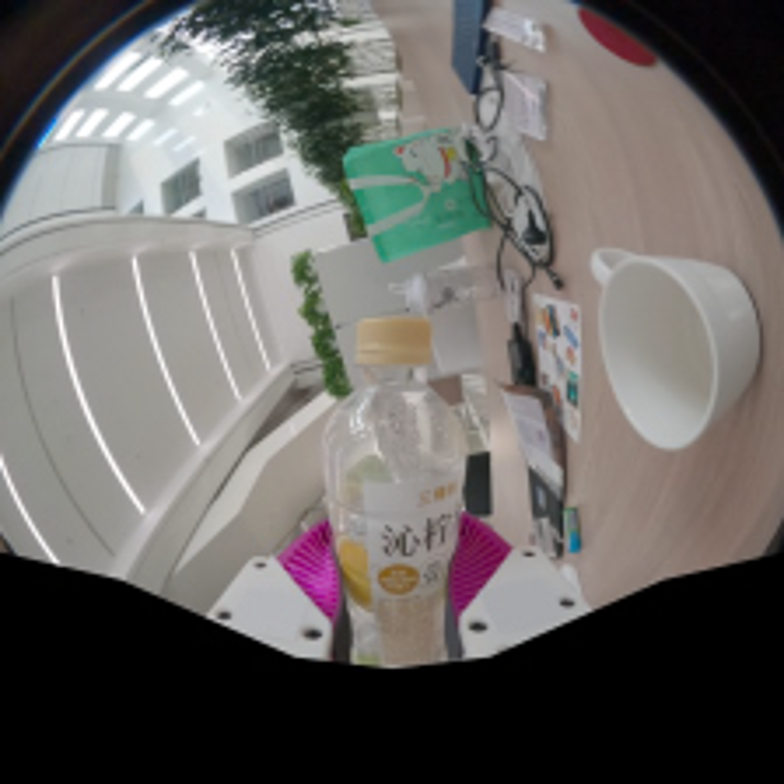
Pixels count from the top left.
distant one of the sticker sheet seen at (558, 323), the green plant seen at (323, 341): The green plant
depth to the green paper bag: 49.7 centimeters
